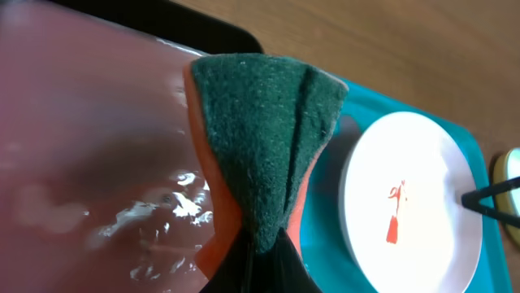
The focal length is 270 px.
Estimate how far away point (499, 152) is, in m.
0.507
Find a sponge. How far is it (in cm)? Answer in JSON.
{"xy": [271, 98], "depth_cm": 8.4}
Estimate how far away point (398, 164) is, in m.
0.288
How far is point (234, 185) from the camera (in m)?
0.083
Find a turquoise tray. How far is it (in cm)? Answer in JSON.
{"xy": [335, 272], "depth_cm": 25.2}
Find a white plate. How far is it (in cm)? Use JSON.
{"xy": [414, 257], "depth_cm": 27.8}
